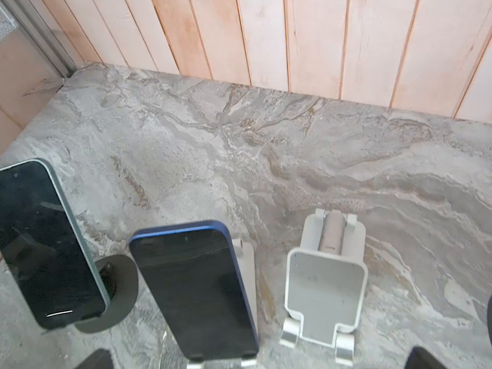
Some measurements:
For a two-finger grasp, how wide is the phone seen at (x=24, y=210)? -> approx. 7.3 cm
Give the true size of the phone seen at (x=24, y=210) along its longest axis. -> approx. 14.5 cm
